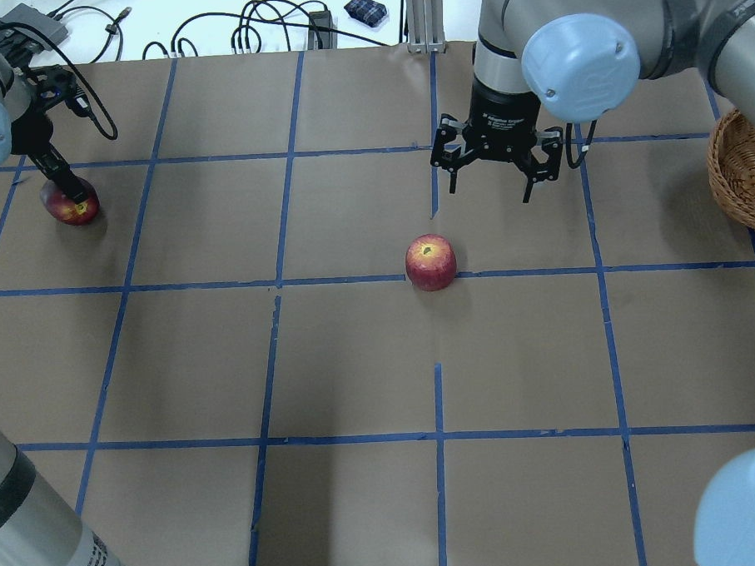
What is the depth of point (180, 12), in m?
1.266
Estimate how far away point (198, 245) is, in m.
0.937
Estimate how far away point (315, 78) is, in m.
1.060
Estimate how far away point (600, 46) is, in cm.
40.2
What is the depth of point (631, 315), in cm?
84.0
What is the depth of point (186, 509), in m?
0.766
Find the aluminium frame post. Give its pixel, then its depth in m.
(424, 3), 0.973 m
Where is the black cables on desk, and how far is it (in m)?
(267, 25), 1.229 m
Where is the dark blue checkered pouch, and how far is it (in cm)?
(368, 12), 121.1 cm
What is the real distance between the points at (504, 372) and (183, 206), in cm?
58.8
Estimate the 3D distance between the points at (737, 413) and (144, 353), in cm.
84.2
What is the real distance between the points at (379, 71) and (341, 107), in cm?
10.1
